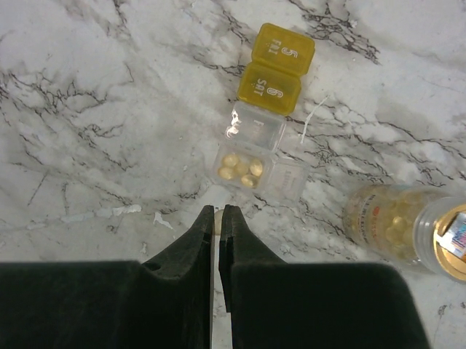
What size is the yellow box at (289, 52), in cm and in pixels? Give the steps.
Actual size ~ 4.1 cm
Opposite edges: (255, 40), (311, 60)
Size in the image = sqrt((311 - 255)**2 + (60 - 40)**2) = 59 px
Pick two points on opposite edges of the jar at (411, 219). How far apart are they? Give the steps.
Actual size ~ 4.7 cm
Opposite edges: (399, 265), (420, 186)
Size in the image = sqrt((420 - 399)**2 + (265 - 186)**2) = 82 px
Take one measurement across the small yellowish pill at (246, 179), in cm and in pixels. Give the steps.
Actual size ~ 1.3 cm
Opposite edges: (241, 177), (257, 184)
Size in the image = sqrt((257 - 241)**2 + (184 - 177)**2) = 17 px
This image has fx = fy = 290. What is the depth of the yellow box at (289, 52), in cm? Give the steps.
Distance = focal length * actual size / size in the image = 290 * 4.1 / 59 = 20.2 cm
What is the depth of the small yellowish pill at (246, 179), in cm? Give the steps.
Distance = focal length * actual size / size in the image = 290 * 1.3 / 17 = 22.2 cm
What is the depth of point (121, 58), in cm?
22.2
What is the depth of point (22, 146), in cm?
22.1
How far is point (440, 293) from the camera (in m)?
0.221
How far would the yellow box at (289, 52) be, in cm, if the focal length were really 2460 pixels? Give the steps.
Distance = focal length * actual size / size in the image = 2460 * 4.1 / 59 = 170.9 cm
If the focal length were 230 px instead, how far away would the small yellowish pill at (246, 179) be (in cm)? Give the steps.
Distance = focal length * actual size / size in the image = 230 * 1.3 / 17 = 17.6 cm
